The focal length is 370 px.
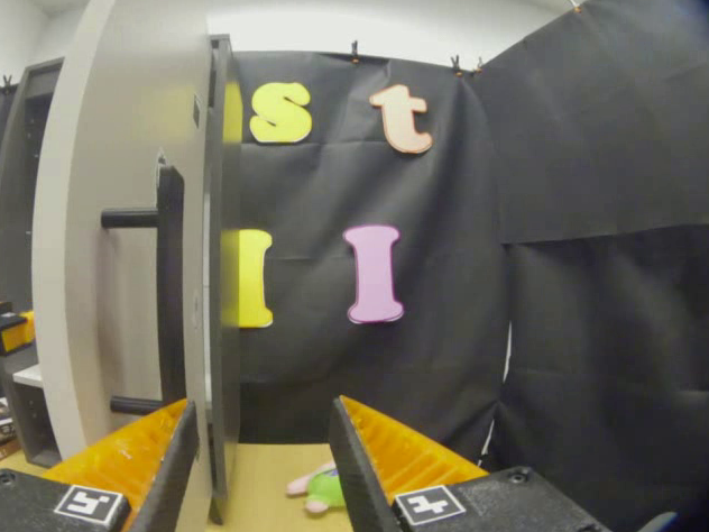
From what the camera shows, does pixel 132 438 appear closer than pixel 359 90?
Yes

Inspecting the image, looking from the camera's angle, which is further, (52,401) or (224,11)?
(224,11)

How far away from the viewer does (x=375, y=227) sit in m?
1.042

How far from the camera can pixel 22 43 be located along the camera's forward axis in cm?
84.8

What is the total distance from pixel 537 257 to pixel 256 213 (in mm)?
851

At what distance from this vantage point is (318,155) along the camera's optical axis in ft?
3.397

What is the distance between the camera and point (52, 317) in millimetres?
83

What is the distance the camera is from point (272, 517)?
0.549 meters

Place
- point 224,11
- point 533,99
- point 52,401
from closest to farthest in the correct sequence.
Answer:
point 52,401 → point 533,99 → point 224,11

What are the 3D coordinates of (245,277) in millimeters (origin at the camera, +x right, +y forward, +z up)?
(-309, 987, -39)

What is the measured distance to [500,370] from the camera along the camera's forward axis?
1111mm

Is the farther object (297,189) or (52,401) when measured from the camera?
(297,189)

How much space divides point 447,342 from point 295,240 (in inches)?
22.93

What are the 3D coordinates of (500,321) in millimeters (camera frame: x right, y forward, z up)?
(489, 1106, -199)

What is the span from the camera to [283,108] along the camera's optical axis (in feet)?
3.287

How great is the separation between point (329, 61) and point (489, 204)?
29.32 inches

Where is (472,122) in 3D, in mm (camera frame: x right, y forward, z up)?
(431, 1100, 534)

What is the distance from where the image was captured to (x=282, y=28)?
3.417ft

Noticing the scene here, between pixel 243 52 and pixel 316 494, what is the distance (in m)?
1.429

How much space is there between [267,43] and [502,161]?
0.916 meters

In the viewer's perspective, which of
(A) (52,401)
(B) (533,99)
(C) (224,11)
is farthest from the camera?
(C) (224,11)

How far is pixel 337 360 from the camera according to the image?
3.361 ft

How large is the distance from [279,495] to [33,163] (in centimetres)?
91.4
